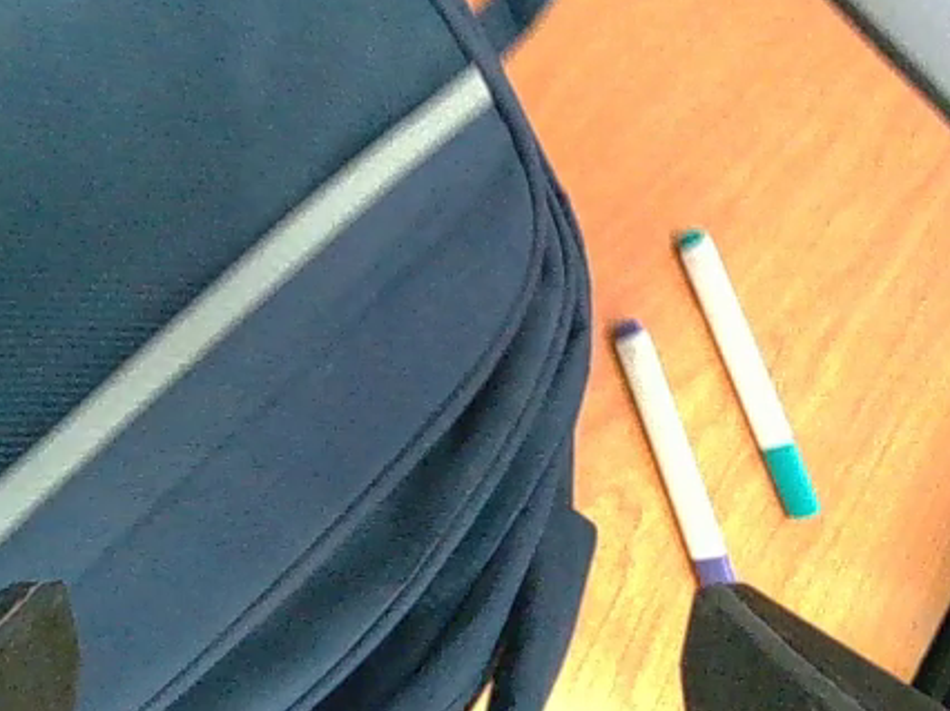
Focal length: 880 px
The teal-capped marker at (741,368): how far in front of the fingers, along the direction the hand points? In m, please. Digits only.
0.239
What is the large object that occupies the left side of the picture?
It is a dark blue fabric item with a pale stripe, which appears to be a bag.
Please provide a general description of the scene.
A dark blue fabric item, which resembles a bag and bears a pale grey stripe, lies on an orange-brown wood-grain surface. Two white markers, one with a teal cap and one with a purple cap, rest beside it. Dark gripper tips are visible at the lower edges of the picture.
